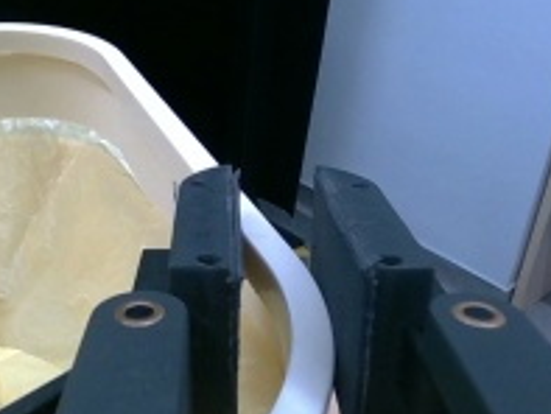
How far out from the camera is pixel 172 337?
65 mm

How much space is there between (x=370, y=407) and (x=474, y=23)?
5.073 feet

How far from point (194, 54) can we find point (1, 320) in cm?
152.0

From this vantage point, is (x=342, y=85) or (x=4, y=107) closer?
(x=4, y=107)

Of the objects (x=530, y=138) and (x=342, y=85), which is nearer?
(x=530, y=138)

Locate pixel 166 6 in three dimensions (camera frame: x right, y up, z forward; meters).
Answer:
(-0.281, 0.512, 1.516)

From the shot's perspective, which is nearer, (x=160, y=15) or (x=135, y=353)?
(x=135, y=353)

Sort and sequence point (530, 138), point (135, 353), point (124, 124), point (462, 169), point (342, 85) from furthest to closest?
point (342, 85)
point (462, 169)
point (530, 138)
point (124, 124)
point (135, 353)

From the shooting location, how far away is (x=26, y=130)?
18.4cm

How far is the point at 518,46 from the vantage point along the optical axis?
1421 millimetres

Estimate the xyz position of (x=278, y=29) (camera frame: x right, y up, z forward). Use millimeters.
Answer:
(4, 463, 1568)

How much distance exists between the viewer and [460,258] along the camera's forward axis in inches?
67.25

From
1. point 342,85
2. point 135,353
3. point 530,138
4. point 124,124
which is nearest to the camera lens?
point 135,353

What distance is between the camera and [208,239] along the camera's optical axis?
0.081m

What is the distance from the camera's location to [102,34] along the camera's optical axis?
1437 millimetres

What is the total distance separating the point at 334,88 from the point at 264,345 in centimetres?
180.6

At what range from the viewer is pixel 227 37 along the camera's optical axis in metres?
1.633

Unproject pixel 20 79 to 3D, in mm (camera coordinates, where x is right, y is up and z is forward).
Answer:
(-81, 41, 186)

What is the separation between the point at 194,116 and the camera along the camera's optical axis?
5.672ft

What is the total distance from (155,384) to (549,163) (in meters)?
1.553

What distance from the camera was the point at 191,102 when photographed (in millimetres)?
1700

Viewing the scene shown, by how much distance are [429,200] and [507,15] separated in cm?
53.1

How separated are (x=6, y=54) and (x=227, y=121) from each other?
5.098 feet
